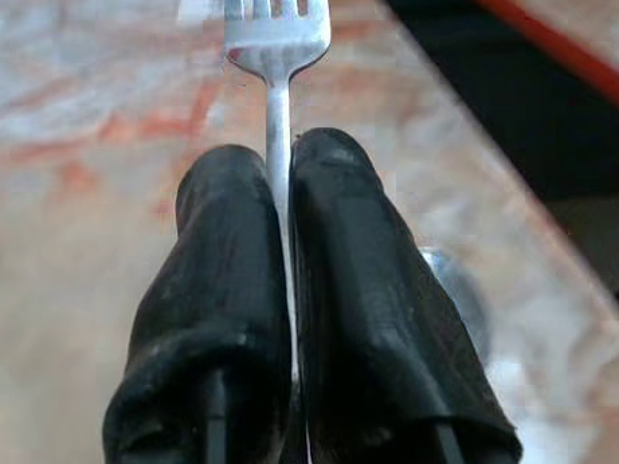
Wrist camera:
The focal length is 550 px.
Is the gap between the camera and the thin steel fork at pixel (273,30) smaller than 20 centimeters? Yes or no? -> Yes.
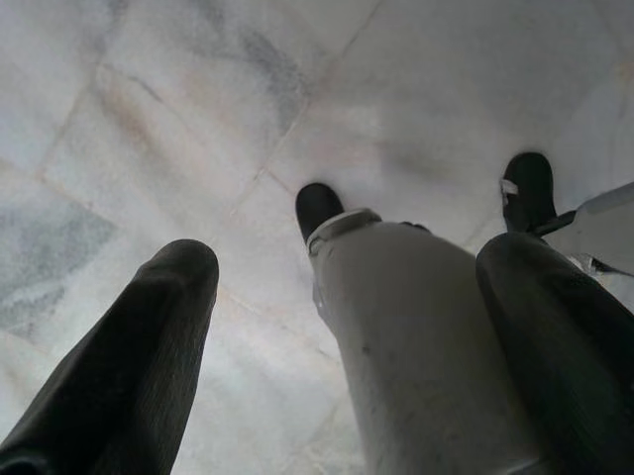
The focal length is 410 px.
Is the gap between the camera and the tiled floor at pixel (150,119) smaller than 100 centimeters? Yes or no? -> Yes.
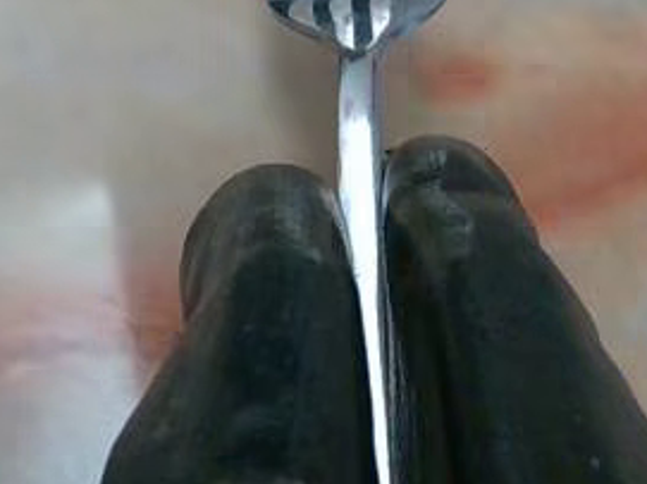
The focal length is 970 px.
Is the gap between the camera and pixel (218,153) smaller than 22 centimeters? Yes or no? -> Yes.
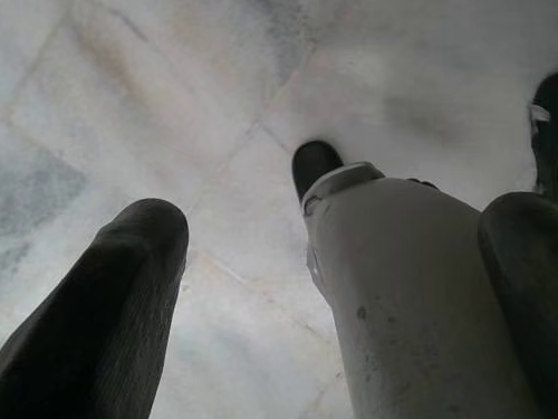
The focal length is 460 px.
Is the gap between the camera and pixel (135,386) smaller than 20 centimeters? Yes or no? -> Yes.
